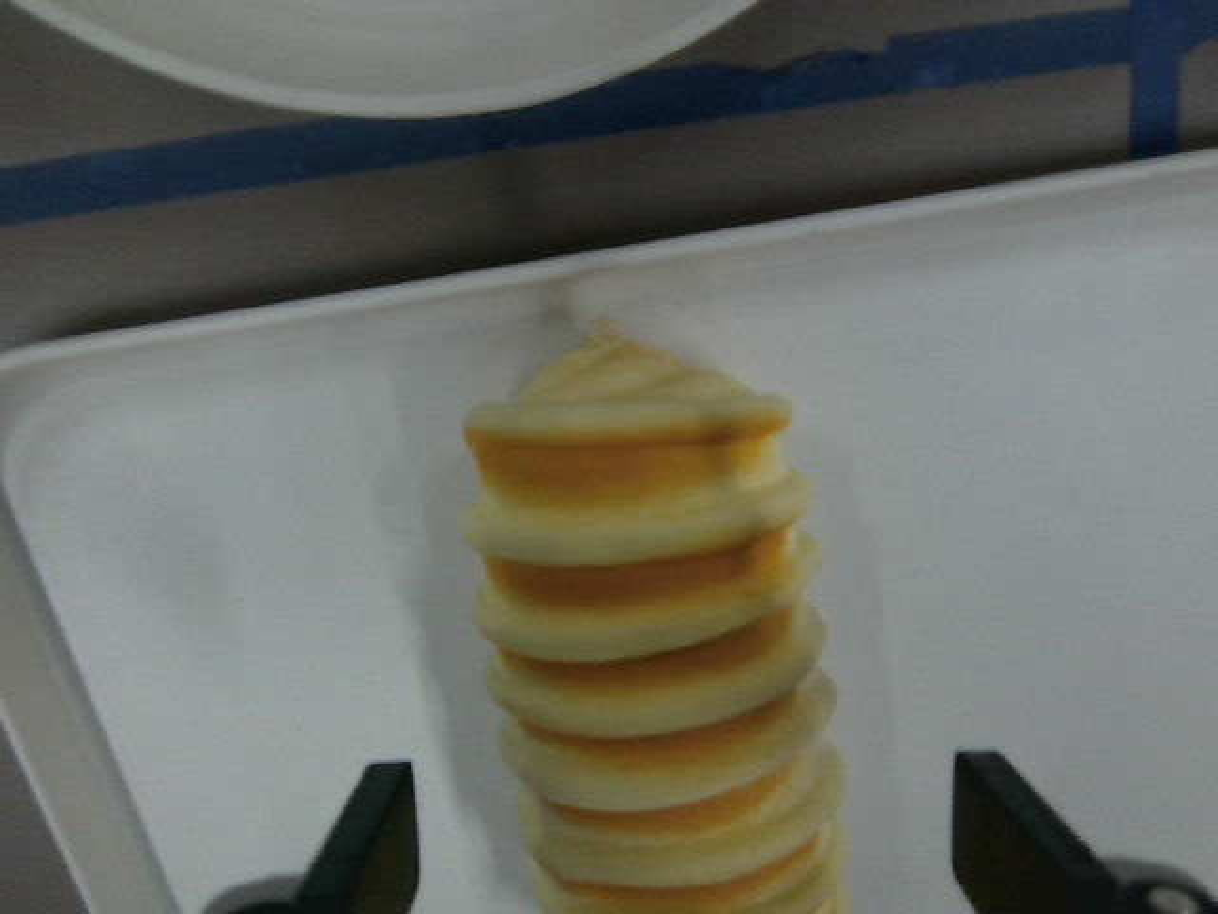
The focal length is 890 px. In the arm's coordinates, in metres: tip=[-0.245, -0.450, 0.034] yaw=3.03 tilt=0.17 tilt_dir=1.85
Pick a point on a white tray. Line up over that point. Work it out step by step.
White tray: at (238, 576)
Spot straight below the gripper: (678, 775)
Offset right in the picture: about -0.087 m
Offset up in the picture: about 0.028 m
Picture right, in the arm's axes = (cos(yaw), sin(yaw)) = (cos(3.03), sin(3.03)) = (-0.994, 0.111)
Picture up, in the arm's axes = (-sin(yaw), cos(yaw)) = (-0.111, -0.994)
Move = offset right * picture right + offset up * picture up = -0.087 * (-0.994, 0.111) + 0.028 * (-0.111, -0.994) = (0.083, -0.037) m
Goal = tip + move = (-0.245, -0.450) + (0.083, -0.037) = (-0.162, -0.487) m
Distance to move = sqrt(0.083^2 + (-0.037)^2) = 0.091 m
Lined up to begin with (within 0.02 m)? 0.091 >= 0.02, so no
